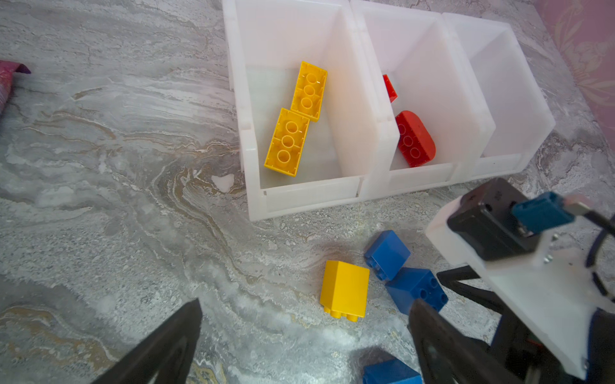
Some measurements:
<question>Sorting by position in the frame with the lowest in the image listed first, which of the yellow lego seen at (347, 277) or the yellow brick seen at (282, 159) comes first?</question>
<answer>The yellow lego</answer>
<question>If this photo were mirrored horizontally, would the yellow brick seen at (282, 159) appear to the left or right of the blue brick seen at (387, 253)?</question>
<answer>Right</answer>
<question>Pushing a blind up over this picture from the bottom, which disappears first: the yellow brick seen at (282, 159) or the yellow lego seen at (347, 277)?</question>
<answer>The yellow lego</answer>
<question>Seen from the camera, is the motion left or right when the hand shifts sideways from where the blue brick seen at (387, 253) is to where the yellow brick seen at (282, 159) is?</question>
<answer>Left</answer>
